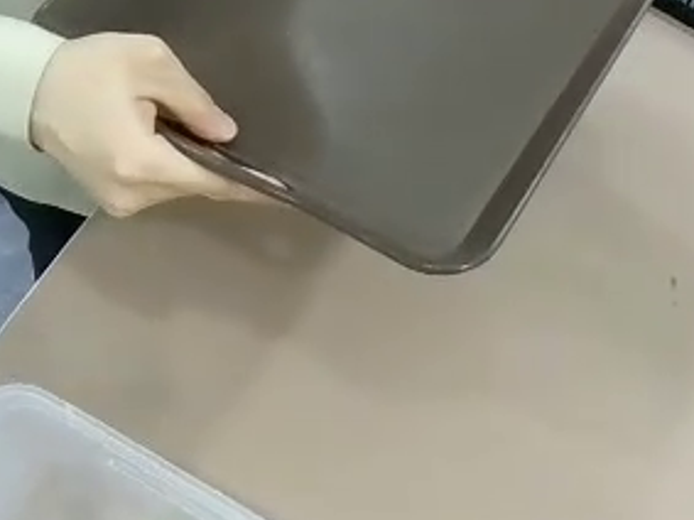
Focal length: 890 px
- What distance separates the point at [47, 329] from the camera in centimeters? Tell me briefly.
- Depth: 59.7 cm.
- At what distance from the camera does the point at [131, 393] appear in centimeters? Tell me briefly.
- The point at [131, 393] sits about 58.2 cm away.
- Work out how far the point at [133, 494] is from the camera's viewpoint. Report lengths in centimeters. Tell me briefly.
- 55.2 cm, roughly.
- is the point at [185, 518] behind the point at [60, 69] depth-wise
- yes
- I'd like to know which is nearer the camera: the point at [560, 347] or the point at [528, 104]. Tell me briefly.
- The point at [528, 104] is closer.
